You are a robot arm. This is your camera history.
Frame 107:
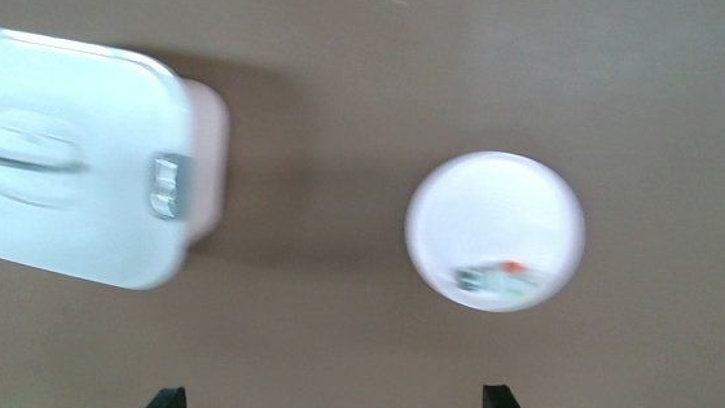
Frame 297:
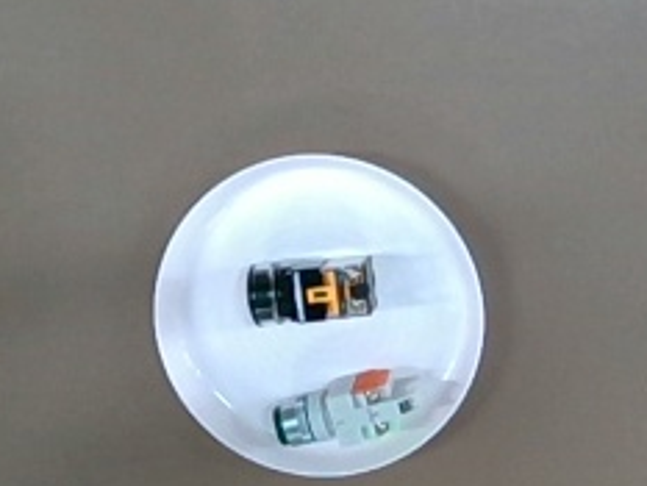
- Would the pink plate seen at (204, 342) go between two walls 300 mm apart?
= yep
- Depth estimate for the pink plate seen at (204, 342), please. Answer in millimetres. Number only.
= 615
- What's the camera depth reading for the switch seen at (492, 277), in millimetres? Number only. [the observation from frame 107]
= 563
